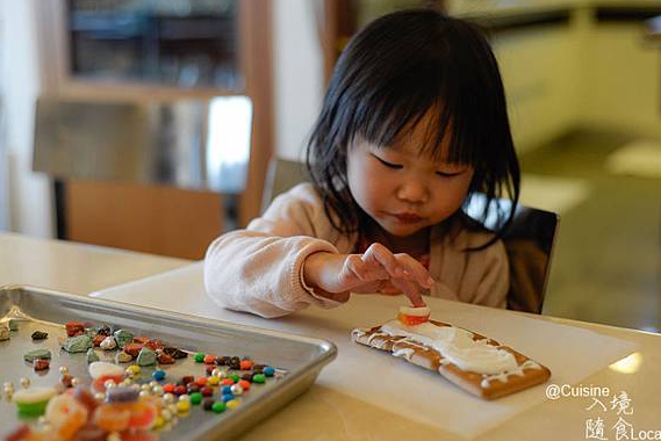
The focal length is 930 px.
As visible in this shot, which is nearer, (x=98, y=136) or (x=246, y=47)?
(x=98, y=136)

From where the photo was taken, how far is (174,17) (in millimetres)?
3207

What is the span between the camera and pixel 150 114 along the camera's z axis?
1761 mm

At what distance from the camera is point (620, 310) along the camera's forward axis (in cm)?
284

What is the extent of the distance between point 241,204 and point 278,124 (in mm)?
285

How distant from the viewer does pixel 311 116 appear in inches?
113

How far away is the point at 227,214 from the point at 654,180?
335 centimetres

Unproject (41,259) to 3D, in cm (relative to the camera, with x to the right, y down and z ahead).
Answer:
(-36, 5, 117)

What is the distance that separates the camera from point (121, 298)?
0.99m

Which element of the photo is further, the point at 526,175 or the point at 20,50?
the point at 526,175

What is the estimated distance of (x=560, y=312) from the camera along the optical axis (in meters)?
2.75

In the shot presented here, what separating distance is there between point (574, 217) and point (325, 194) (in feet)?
9.75

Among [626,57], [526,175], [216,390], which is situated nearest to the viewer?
[216,390]

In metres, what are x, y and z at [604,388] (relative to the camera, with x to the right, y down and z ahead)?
(0.22, 0.14, 0.75)

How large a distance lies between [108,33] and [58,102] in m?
1.62

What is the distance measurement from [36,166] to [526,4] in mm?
3434

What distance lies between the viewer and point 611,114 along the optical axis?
5801 millimetres

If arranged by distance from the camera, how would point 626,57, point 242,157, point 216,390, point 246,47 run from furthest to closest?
point 626,57, point 246,47, point 242,157, point 216,390

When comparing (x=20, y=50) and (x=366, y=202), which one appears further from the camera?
(x=20, y=50)

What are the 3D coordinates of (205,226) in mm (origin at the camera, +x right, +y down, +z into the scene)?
(-417, 21, 3085)

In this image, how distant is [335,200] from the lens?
119 cm

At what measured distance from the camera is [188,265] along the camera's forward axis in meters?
1.13

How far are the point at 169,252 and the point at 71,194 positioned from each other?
1.52ft
